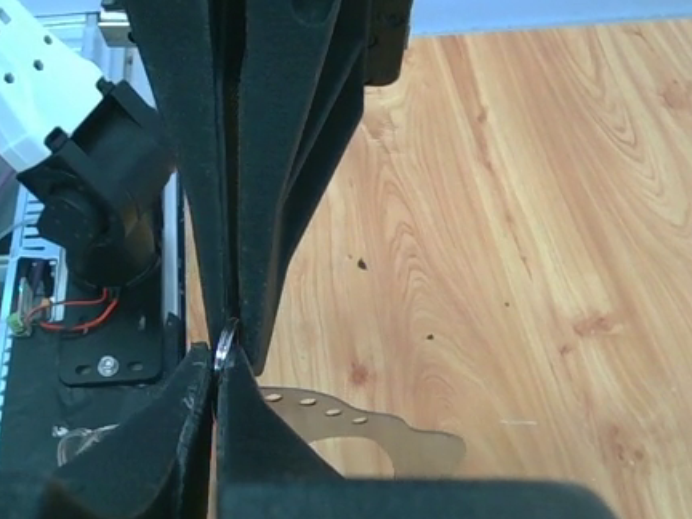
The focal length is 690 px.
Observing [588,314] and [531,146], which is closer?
[588,314]

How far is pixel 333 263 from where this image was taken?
516 mm

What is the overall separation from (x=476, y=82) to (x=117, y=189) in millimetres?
378

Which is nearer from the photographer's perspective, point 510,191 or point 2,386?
point 2,386

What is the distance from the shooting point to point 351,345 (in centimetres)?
47.8

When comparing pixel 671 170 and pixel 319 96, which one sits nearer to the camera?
pixel 319 96

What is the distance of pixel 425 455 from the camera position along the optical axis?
438mm

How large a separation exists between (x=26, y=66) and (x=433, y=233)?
12.33 inches

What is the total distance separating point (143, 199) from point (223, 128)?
0.28 metres

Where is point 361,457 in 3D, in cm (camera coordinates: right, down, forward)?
(0.8, 12.3, 43.2)

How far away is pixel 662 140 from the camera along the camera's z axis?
0.61 metres

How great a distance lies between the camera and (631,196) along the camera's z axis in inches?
22.67

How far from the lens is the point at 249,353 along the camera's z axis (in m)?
0.15

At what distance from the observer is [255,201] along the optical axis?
5.25 inches

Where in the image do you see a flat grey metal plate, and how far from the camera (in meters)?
(374, 434), 0.442 meters

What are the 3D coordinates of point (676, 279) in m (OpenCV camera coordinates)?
(0.234, 0.015, 0.532)

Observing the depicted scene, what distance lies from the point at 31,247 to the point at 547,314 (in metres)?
0.38

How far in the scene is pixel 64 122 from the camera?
0.36m
